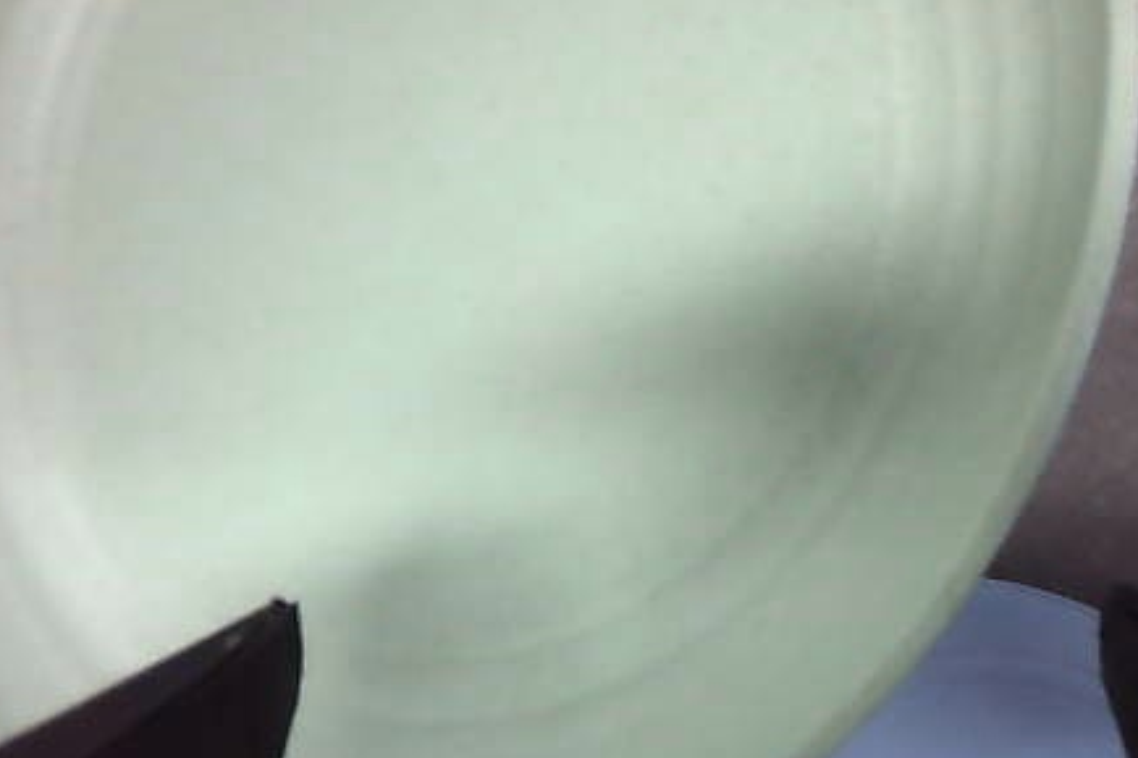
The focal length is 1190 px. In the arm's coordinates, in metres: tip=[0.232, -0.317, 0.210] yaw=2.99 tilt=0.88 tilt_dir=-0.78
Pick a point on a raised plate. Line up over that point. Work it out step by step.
Raised plate: at (475, 284)
Spot straight below the gripper: (860, 616)
Gap right in the image: about -0.066 m
Gap up in the image: about 0.051 m
Image right, in the arm's axes = (cos(yaw), sin(yaw)) = (cos(2.99), sin(2.99)) = (-0.989, 0.151)
Image up, in the arm's axes = (-sin(yaw), cos(yaw)) = (-0.151, -0.989)
Move = gap right * image right + gap up * image up = -0.066 * (-0.989, 0.151) + 0.051 * (-0.151, -0.989) = (0.058, -0.060) m
Goal = tip + move = (0.232, -0.317) + (0.058, -0.060) = (0.290, -0.377) m
Distance to move = sqrt(0.058^2 + (-0.060)^2) = 0.083 m
Already lined up (within 0.02 m)? 0.083 >= 0.02, so no
